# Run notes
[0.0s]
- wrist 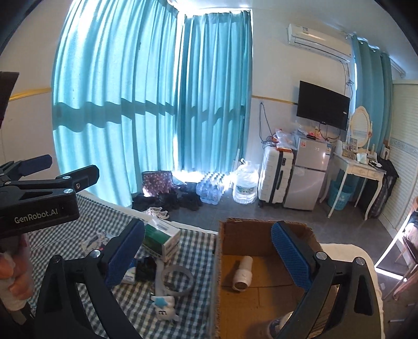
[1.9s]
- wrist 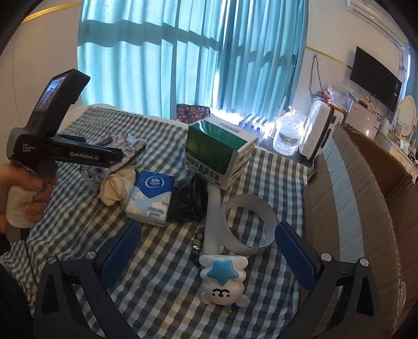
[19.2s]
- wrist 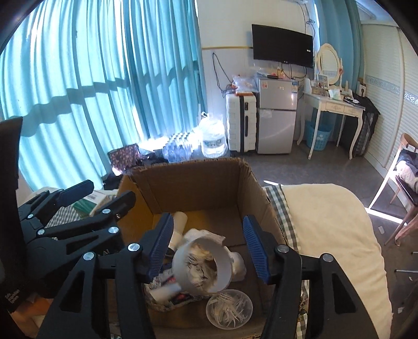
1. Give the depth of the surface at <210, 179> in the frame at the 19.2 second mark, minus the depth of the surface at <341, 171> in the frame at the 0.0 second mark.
-50.3 inches
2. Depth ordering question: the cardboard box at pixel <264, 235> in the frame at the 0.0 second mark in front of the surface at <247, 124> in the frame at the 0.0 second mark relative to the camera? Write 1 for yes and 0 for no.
1
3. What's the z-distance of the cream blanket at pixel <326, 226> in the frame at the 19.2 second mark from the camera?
11.7 inches
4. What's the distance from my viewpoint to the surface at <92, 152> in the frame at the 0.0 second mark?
35.7 inches
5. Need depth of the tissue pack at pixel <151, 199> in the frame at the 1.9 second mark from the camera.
7.7 inches
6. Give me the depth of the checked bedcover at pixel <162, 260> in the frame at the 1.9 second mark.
7.1 inches
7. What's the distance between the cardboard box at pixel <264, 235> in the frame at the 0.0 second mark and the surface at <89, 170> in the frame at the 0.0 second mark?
14.9 inches
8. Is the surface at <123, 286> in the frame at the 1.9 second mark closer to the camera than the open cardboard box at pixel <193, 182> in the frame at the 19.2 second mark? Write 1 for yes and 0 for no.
1
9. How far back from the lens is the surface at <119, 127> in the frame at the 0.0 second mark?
43.2 inches
